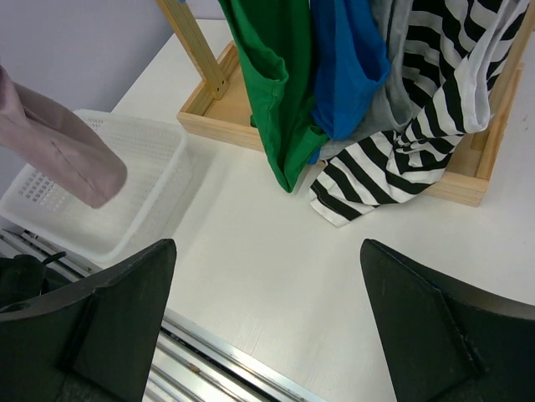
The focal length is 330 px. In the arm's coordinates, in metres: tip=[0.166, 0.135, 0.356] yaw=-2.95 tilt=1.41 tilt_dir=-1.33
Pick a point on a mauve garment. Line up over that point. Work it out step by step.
Mauve garment: pixel (39, 129)
Going straight down, the gripper lands at: (348, 345)
Gap right in the picture ~ -0.316 m
Gap up in the picture ~ 0.227 m
Picture right, in the arm's axes = (cos(yaw), sin(yaw)) = (cos(-2.95), sin(-2.95)) = (-0.982, -0.190)
Picture up, in the arm's axes = (-sin(yaw), cos(yaw)) = (0.190, -0.982)
Move = gap right * picture right + gap up * picture up = -0.316 * (-0.982, -0.190) + 0.227 * (0.190, -0.982) = (0.353, -0.163) m
Target = tip + move = (0.166, 0.135) + (0.353, -0.163) = (0.519, -0.028) m
Length of the move = sqrt(0.353**2 + (-0.163)**2) = 0.389 m
Already lined up (within 0.02 m)? 0.389 >= 0.02, so no
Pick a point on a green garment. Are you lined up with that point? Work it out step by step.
Green garment: pixel (272, 33)
Going straight down, the gripper lands at: (348, 345)
Gap right in the picture ~ -0.029 m
Gap up in the picture ~ 0.354 m
Picture right, in the arm's axes = (cos(yaw), sin(yaw)) = (cos(-2.95), sin(-2.95)) = (-0.982, -0.190)
Picture up, in the arm's axes = (-sin(yaw), cos(yaw)) = (0.190, -0.982)
Move = gap right * picture right + gap up * picture up = -0.029 * (-0.982, -0.190) + 0.354 * (0.190, -0.982) = (0.096, -0.342) m
Target = tip + move = (0.166, 0.135) + (0.096, -0.342) = (0.262, -0.207) m
Length of the move = sqrt(0.096**2 + (-0.342)**2) = 0.355 m
Lined up (within 0.02 m)? 0.355 >= 0.02, so no
